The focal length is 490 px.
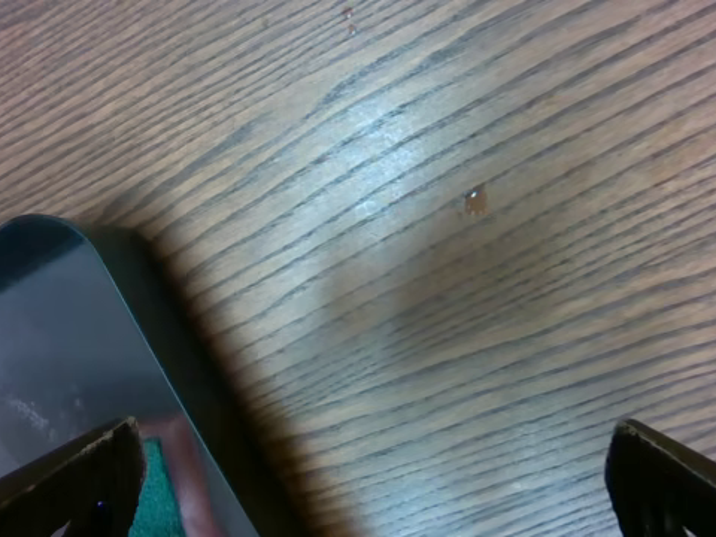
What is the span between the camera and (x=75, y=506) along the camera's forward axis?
76 millimetres

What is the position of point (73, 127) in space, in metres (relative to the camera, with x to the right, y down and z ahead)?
(-0.121, -0.060, 0.208)

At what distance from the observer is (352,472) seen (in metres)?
0.21

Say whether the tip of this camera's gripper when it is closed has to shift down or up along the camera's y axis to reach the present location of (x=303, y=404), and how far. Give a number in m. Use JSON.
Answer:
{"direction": "down", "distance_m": 0.025}

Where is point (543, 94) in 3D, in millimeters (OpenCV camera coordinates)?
(70, -66, 180)

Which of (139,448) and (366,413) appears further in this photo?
(366,413)

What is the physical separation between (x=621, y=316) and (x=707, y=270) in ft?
0.12

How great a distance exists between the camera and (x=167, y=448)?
0.731 ft

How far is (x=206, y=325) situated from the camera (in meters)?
0.21

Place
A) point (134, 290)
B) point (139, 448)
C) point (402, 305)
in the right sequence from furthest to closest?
point (402, 305)
point (134, 290)
point (139, 448)

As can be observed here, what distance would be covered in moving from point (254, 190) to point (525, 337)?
0.13m

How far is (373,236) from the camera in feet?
0.65

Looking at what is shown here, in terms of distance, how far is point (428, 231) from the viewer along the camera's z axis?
0.19m

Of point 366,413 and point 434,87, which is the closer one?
point 434,87

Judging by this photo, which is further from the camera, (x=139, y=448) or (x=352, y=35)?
(x=352, y=35)

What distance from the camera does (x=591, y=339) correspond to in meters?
0.19

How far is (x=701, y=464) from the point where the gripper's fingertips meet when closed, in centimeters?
5.5

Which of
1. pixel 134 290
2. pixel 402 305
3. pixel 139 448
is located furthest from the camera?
pixel 402 305

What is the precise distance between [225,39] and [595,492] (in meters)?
0.24

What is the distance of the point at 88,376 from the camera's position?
0.22m

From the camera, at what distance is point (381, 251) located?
0.649ft

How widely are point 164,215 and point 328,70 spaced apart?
92 mm

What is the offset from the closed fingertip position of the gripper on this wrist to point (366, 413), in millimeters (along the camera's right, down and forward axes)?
(1, 29, 115)

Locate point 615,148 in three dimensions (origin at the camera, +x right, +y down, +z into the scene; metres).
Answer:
(0.098, -0.046, 0.179)

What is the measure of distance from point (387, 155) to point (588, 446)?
0.480ft

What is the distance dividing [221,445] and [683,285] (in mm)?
192

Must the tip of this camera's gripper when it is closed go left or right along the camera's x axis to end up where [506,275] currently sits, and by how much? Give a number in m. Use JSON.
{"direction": "right", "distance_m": 0.057}
